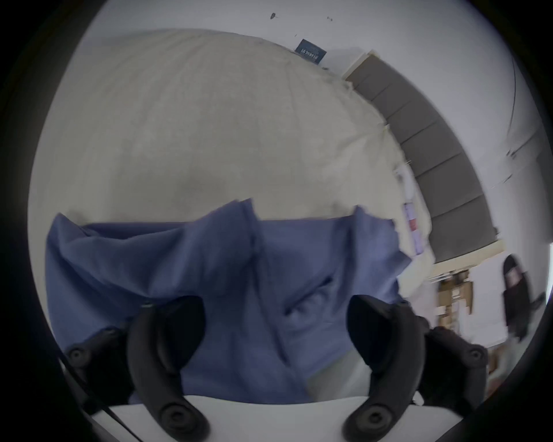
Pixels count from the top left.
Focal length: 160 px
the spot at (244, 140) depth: 158 mm
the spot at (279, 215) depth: 157 mm
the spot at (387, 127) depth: 529 mm
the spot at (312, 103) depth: 275 mm
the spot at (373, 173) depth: 312 mm
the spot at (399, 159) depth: 464 mm
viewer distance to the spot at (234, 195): 139 mm
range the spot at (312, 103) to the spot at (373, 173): 199 mm
